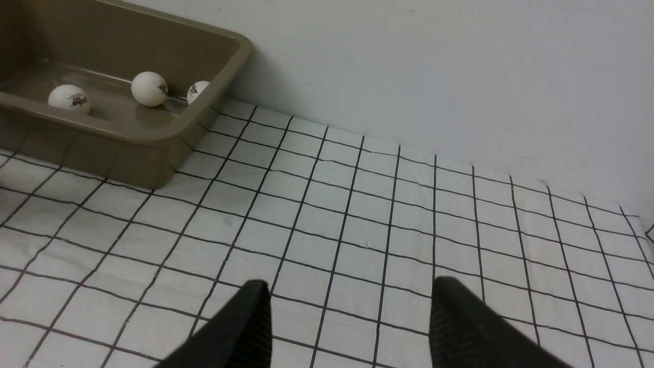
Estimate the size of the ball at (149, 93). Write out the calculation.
Physical span: about 3.9 cm
Opposite edges: (149, 71), (149, 106)
Span in the image = 106 - 71 = 35 px
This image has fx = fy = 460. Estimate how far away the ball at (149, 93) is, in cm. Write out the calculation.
Depth = focal length * physical span / span in the image = 460 * 3.9 / 35 = 51.3 cm
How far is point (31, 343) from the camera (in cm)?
33.2
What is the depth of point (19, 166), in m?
0.447
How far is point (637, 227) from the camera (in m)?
0.560
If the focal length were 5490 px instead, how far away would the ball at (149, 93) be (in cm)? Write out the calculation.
Depth = focal length * physical span / span in the image = 5490 * 3.9 / 35 = 611.7 cm
